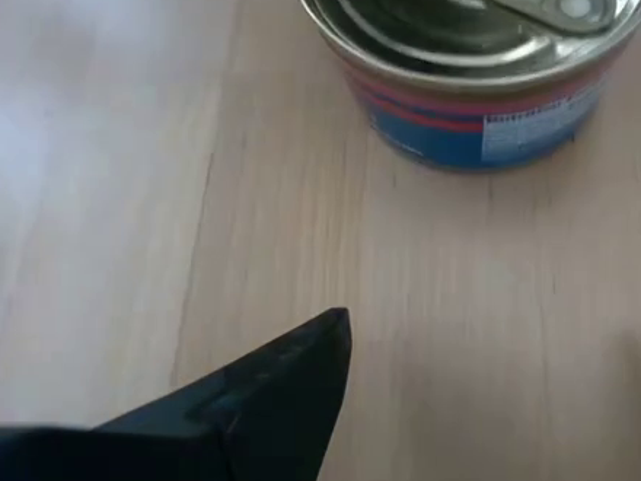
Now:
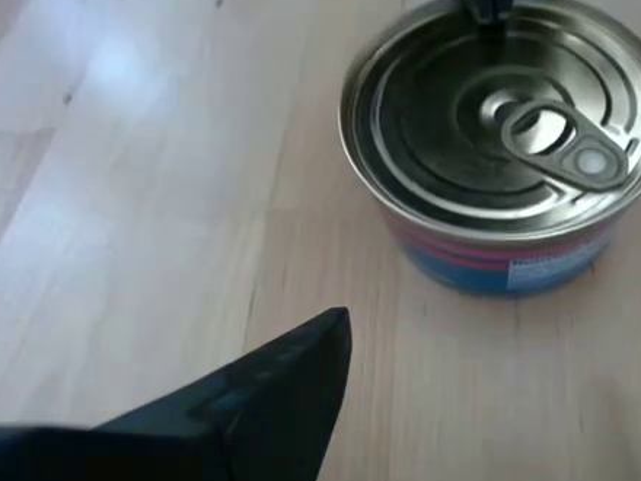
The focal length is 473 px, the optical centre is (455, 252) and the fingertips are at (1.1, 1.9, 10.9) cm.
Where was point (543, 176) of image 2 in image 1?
[521, 19]
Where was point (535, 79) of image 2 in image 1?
out of view
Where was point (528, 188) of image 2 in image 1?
[503, 32]
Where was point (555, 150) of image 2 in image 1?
out of view
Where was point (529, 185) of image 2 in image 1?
[505, 29]
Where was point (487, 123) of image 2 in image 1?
out of view
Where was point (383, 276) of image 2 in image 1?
[349, 155]
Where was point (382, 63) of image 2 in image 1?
out of view
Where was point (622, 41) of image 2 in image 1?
out of view
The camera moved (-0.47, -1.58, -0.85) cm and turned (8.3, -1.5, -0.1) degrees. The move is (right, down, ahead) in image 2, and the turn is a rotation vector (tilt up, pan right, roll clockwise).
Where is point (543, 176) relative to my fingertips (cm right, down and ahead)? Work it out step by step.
Match in image 1: (521, 19)
Lens distortion: small
Without the rotation = (521, 19) rotated by (-8.3, 1.5, 0.1) degrees = (530, 98)
Disparity in y = 98 - 176 = -78 px
Pixels from centre = 98 - 252 = -154 px
Depth = (focal length * move down - pixels from centre * move ahead) / disparity = (473 * (-1.58) - (-154) * (-0.85)) / (-78) = (-747.34 - 130.9) / (-78) = -878.24 / (-78) = 11.3 cm
Right of the camera = (x - centre x) * depth / focal length = (543 - 455) * 11.3 / 473 = 2.1 cm
Down from the camera = (y - centre y) * depth / focal length = (176 - 252) * 11.3 / 473 = -1.8 cm
From the fingertips = (right, down, depth) - fingertips = (2.1, -1.8, 11.3) - (1.1, 1.9, 10.9) = (1.0, -3.7, 0.4) cm
Is that point where the fingertips would close? no
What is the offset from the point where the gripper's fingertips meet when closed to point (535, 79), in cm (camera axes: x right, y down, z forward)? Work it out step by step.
Match in image 1: out of view, so can't triangulate
Depth ~ 13.6 cm
Right of the camera = (x - centre x) * depth / focal length = (535 - 455) * 13.6 / 473 = 2.3 cm
Down from the camera = (y - centre y) * depth / focal length = (79 - 252) * 13.6 / 473 = -5.0 cm
From the fingertips = (right, down, depth) - fingertips = (2.3, -5.0, 13.6) - (1.1, 1.9, 10.9) = (1.2, -6.9, 2.7) cm
Is that point where the fingertips would close? no
